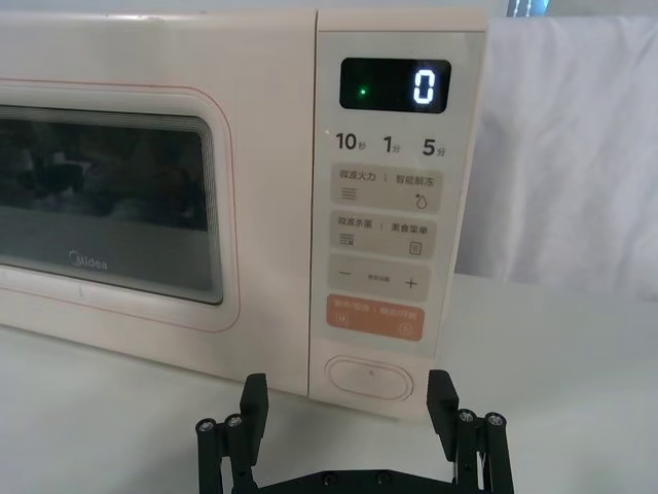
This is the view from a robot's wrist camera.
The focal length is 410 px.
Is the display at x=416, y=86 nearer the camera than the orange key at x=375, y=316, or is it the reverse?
display
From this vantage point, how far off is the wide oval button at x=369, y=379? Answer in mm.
263
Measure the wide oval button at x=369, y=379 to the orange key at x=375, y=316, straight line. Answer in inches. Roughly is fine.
2
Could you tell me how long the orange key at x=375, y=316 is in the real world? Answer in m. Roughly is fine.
0.06
